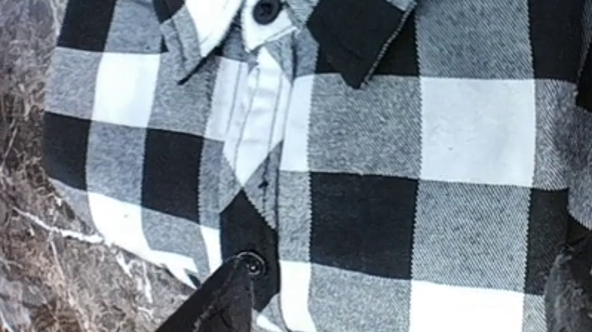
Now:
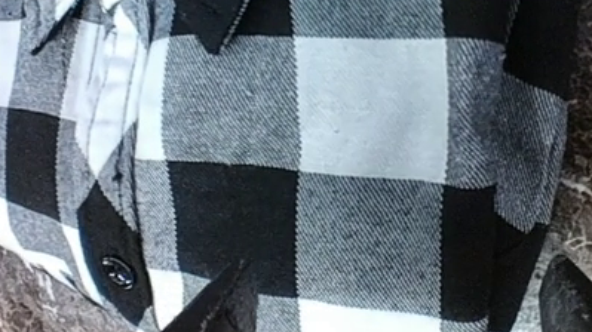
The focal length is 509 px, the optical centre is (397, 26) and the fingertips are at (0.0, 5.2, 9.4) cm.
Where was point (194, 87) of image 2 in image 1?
[337, 114]
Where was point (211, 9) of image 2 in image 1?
[354, 54]
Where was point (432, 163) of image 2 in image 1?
[522, 172]
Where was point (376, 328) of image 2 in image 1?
[472, 302]
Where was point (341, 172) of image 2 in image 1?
[453, 179]
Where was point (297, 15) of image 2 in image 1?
[423, 60]
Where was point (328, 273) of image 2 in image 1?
[438, 258]
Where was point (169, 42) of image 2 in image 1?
[314, 78]
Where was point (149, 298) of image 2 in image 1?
[276, 286]
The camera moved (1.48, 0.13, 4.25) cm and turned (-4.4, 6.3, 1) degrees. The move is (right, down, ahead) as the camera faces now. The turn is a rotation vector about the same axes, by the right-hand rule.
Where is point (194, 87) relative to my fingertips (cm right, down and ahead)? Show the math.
Match in image 1: (337, 114)
Lens distortion: too large to triangulate
Depth ≈ 12.6 cm
Right of the camera ≈ -5.3 cm
Down from the camera ≈ 1.6 cm
Offset = (right, down, depth) − fingertips = (-5.3, 1.6, 12.6) − (0.0, 5.2, 9.4) = (-5.3, -3.6, 3.2) cm
Between the fingers? no
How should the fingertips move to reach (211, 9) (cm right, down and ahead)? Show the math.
Match in image 1: (354, 54)
Lens distortion: too large to triangulate
Depth ≈ 12.4 cm
Right of the camera ≈ -4.8 cm
Down from the camera ≈ -0.4 cm
Offset = (right, down, depth) − fingertips = (-4.8, -0.4, 12.4) − (0.0, 5.2, 9.4) = (-4.8, -5.6, 3.0) cm
Between the fingers? no
